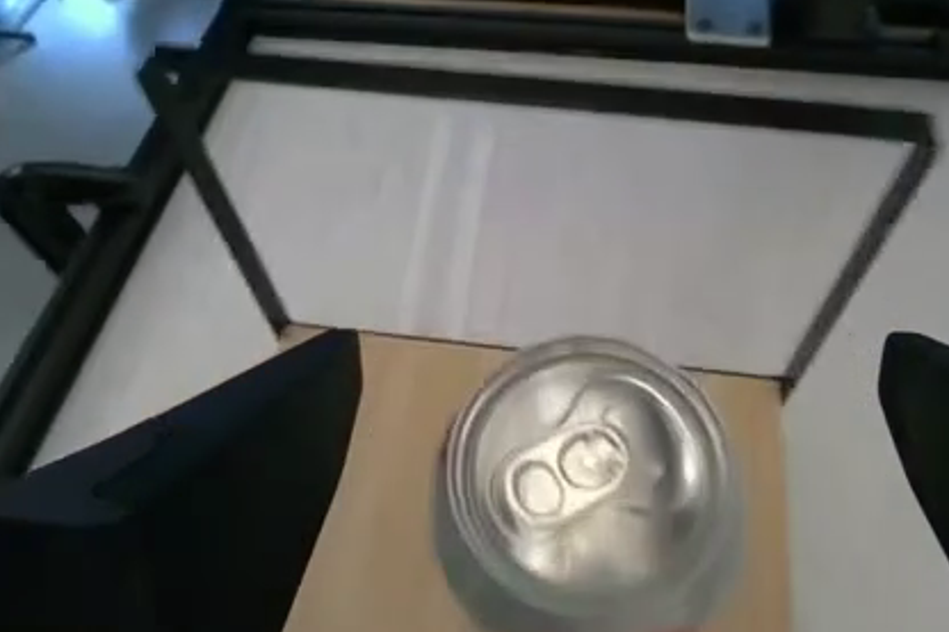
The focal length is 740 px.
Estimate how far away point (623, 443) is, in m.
0.139
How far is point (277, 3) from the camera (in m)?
0.467
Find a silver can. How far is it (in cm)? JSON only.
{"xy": [589, 505], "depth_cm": 13.4}
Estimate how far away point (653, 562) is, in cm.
13.0
